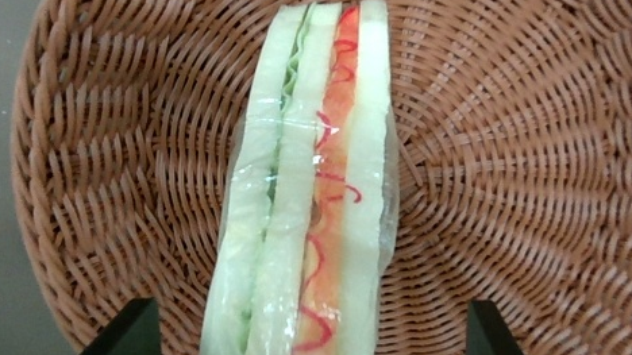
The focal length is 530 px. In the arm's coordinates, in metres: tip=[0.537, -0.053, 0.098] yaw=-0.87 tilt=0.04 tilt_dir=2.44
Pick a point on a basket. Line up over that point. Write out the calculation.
Basket: at (582, 103)
Where the gripper would land: (317, 308)
Offset right in the image ≈ 0.112 m
Offset up in the image ≈ 0.055 m
Image right, in the arm's axes = (cos(yaw), sin(yaw)) = (cos(-0.87), sin(-0.87)) = (0.645, -0.764)
Image up, in the arm's axes = (-sin(yaw), cos(yaw)) = (0.764, 0.645)
Move = offset right × image right + offset up × image up = 0.112 × (0.645, -0.764) + 0.055 × (0.764, 0.645) = (0.114, -0.050) m
Target = tip + move = (0.537, -0.053) + (0.114, -0.050) = (0.651, -0.103) m
Distance to move = √(0.114² + (-0.050)²) = 0.124 m
Lined up before the move (within 0.02 m)? 0.124 ≥ 0.02, so no
